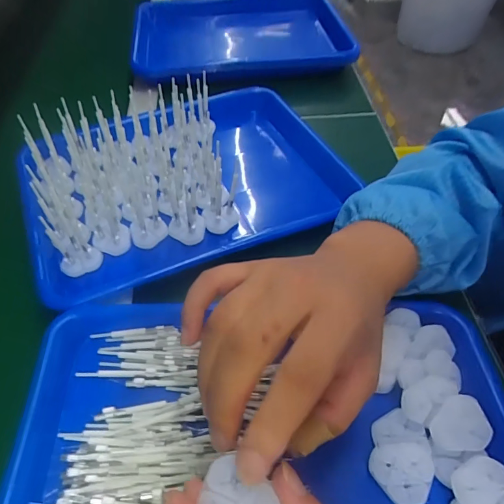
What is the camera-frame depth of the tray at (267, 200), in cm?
42.2
